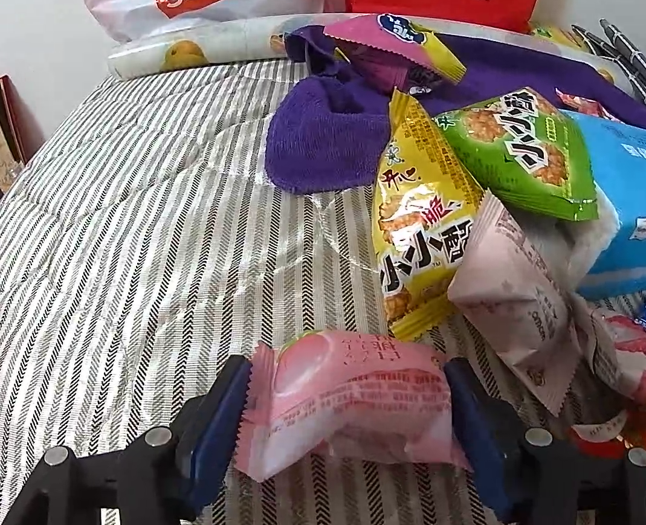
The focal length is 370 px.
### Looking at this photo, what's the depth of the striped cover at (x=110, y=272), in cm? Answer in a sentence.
The distance between the lens and the striped cover at (x=110, y=272) is 15.6cm.

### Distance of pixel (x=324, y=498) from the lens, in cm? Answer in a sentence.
In this image, the depth of pixel (x=324, y=498) is roughly 9.5cm.

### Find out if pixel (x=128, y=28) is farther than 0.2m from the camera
Yes.

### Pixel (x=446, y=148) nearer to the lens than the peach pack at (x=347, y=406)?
No.

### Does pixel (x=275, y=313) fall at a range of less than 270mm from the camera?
Yes.

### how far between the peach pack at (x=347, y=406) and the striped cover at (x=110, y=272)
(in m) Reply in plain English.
Straight-line distance, the peach pack at (x=347, y=406) to the striped cover at (x=110, y=272): 0.131m.

